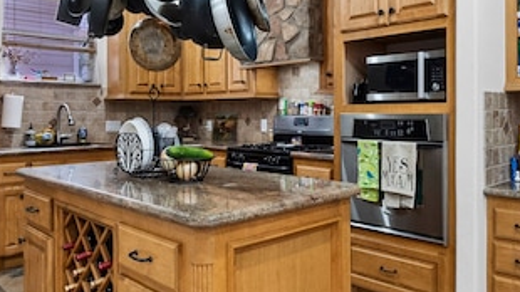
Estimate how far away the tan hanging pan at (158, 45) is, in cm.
230.5
